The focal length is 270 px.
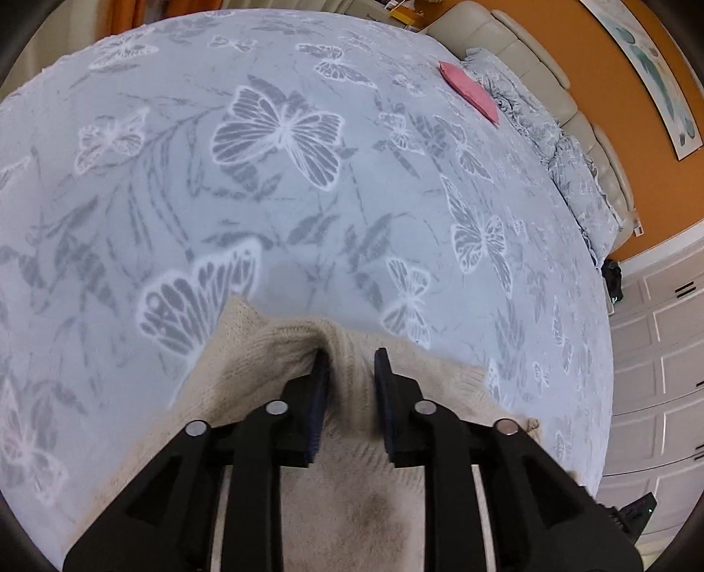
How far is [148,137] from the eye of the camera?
0.13 metres

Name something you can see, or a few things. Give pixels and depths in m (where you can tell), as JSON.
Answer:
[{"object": "folded pink cloth", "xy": [471, 89], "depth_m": 0.562}, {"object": "cream headboard", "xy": [541, 57]}, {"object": "cream knitted garment", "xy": [272, 351], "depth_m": 0.120}]

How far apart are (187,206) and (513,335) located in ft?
1.13

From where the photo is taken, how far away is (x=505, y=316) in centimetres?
28.2

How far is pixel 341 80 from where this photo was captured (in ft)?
0.90

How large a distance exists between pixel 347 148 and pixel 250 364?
0.665ft

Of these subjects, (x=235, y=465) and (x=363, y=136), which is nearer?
(x=235, y=465)

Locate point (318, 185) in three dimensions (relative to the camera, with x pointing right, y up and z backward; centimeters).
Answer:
(-2.5, 7.7, -19.7)

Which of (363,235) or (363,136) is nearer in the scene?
(363,235)

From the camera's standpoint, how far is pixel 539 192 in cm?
63.0

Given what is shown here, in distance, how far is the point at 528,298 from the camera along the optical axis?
33.4 centimetres

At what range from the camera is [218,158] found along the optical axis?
0.16 meters

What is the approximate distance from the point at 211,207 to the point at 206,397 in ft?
0.37

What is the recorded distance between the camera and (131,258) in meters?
0.11

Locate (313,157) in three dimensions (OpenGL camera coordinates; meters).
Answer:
(-0.031, 0.106, -0.204)

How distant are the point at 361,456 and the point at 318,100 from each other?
1.012ft

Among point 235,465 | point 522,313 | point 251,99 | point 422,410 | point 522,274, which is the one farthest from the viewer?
point 522,274

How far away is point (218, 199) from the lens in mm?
152
